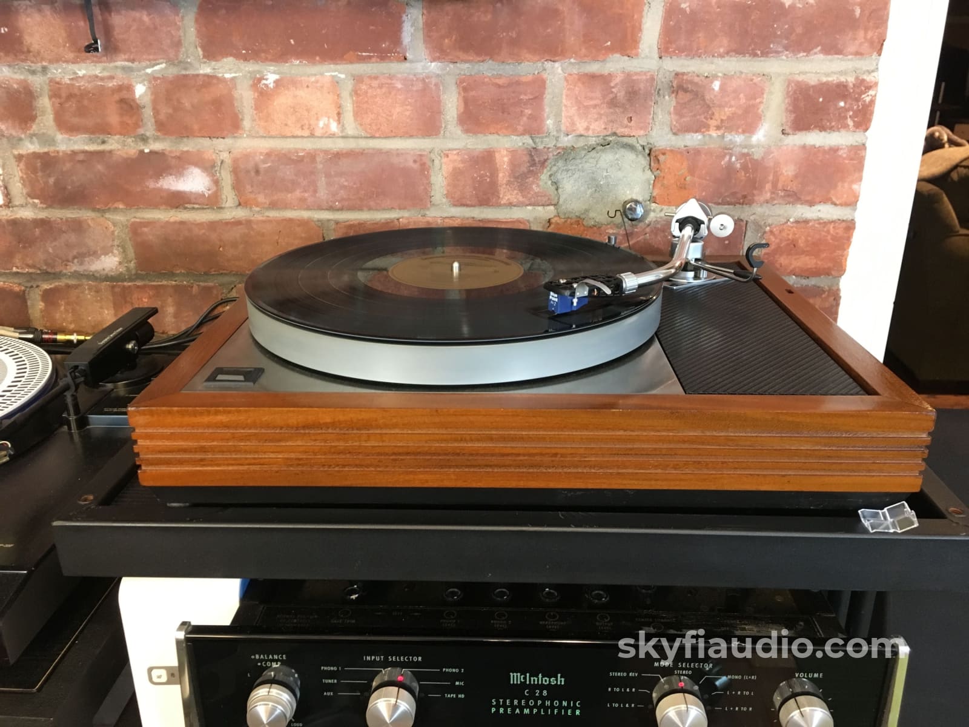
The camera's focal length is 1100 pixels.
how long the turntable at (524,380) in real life 46.5 centimeters.
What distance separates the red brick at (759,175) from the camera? 96.9 centimeters.
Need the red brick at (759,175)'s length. 18.0 centimeters.
